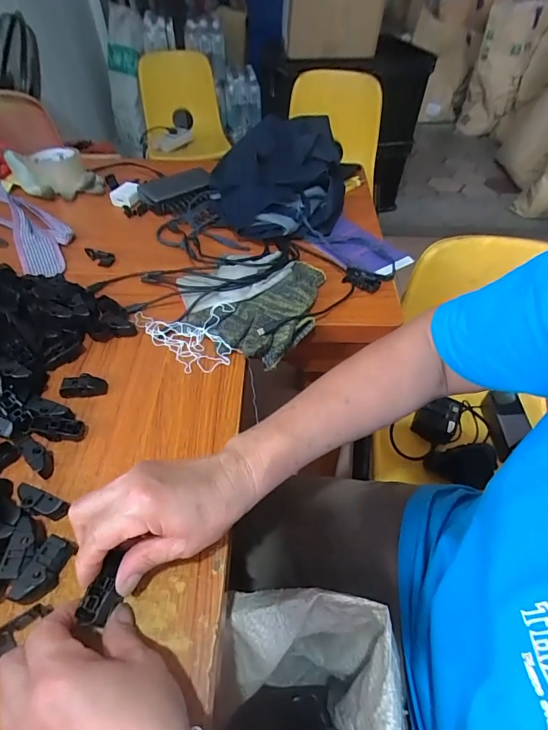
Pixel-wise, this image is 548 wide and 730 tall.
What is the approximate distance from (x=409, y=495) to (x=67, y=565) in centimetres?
35.4

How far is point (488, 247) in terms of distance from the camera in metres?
0.670

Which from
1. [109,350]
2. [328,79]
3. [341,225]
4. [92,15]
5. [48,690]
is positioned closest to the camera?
[48,690]

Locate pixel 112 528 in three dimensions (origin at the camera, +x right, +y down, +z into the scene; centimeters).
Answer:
(-10.7, 10.8, 26.3)

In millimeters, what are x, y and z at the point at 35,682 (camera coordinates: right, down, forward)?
(-131, 175, 217)

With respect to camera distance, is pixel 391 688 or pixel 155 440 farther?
pixel 155 440

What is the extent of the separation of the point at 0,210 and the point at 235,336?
19.86 inches

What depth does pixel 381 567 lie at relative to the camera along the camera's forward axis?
406 millimetres

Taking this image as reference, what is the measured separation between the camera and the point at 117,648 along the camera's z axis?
25.5cm

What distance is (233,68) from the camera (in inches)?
93.71

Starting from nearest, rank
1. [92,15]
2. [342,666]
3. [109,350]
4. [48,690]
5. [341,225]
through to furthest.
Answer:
[48,690] < [342,666] < [109,350] < [341,225] < [92,15]

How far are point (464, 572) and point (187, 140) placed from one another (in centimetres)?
192.3

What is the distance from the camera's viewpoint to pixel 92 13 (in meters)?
1.987

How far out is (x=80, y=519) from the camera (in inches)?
10.88

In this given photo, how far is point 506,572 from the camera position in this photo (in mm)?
245

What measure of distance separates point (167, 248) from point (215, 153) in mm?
1235

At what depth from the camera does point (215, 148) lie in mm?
1665

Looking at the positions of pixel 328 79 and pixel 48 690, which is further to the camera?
pixel 328 79

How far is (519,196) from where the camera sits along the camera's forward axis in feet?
7.556

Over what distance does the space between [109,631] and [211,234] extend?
54.5 cm

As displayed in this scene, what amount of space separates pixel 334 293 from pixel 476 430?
0.405 metres

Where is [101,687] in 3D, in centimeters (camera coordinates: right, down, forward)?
(-9.5, 17.7, 21.5)

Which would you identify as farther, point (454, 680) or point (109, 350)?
point (109, 350)
